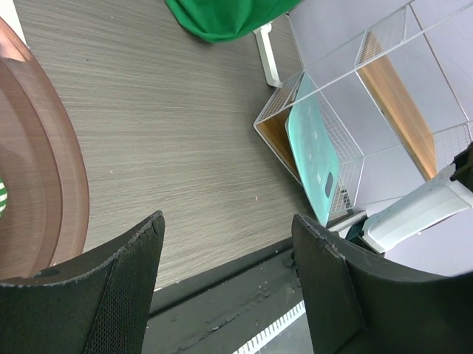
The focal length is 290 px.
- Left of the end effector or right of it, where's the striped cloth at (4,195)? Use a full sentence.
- Measured against the claw, the striped cloth at (4,195) lies left.
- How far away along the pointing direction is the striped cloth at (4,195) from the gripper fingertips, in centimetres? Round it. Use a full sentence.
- Measured along the approach axis, the fingertips are short of the striped cloth at (4,195) by 6 cm.
